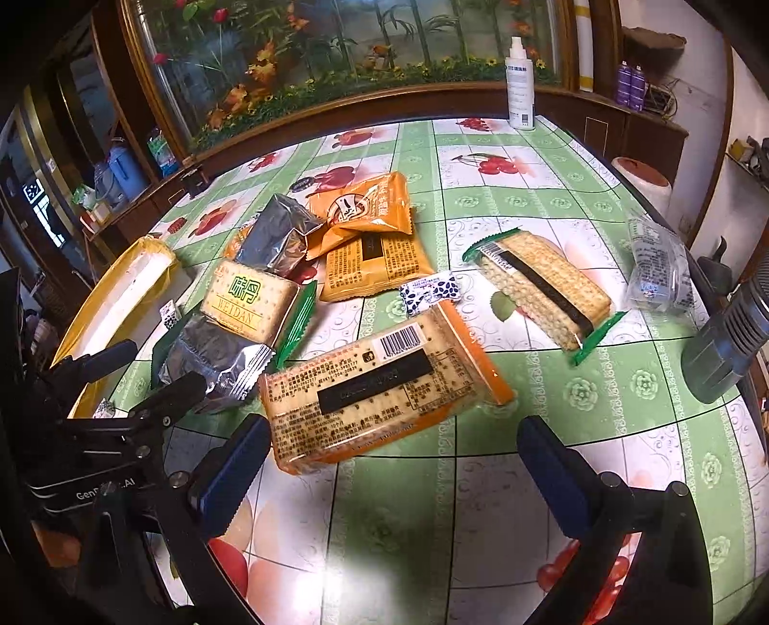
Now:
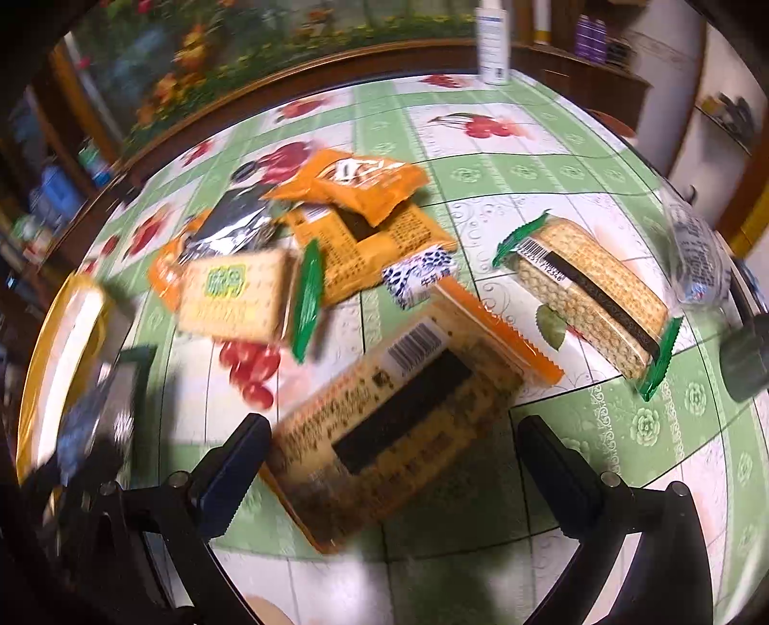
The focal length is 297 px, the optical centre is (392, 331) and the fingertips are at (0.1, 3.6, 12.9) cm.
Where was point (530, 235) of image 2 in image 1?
[495, 240]
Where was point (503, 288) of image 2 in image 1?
[470, 278]
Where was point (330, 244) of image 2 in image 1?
[345, 258]
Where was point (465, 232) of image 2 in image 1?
[453, 240]
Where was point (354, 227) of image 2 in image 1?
[367, 248]
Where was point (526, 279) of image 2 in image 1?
[487, 271]
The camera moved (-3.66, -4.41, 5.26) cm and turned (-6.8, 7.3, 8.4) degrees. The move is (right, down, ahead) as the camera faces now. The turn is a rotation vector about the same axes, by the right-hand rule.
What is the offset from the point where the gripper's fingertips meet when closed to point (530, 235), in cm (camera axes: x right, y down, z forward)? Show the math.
Match in image 1: (495, 240)
Lens distortion: too large to triangulate
Depth by eye: about 13.7 cm
Right of the camera: about 7.2 cm
Down from the camera: about -5.0 cm
From the fingertips = (right, down, depth) - fingertips = (7.2, -5.0, 13.7) - (0.1, 3.6, 12.9) = (7.1, -8.6, 0.8) cm
Is that point where the fingertips would close? no
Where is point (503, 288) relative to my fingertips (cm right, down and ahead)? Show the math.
Match in image 1: (470, 278)
Lens distortion: small
Corrected for the turn = (470, 278) rotated by (6.8, -7.3, -8.4) degrees = (421, 234)
Shift in x = 421 - 503 = -82 px
Pixels from centre = 421 - 392 = 29 px
Depth = (focal length * move right - pixels from centre * move ahead) / shift = (297 * (-3.66) - 29 * 5.26) / (-82) = (-1087.02 - 152.54) / (-82) = -1239.56 / (-82) = 15.1 cm
Right of the camera: about 6.0 cm
Down from the camera: about -2.3 cm
From the fingertips = (right, down, depth) - fingertips = (6.0, -2.3, 15.1) - (0.1, 3.6, 12.9) = (5.9, -5.9, 2.2) cm
Is that point where the fingertips would close? no
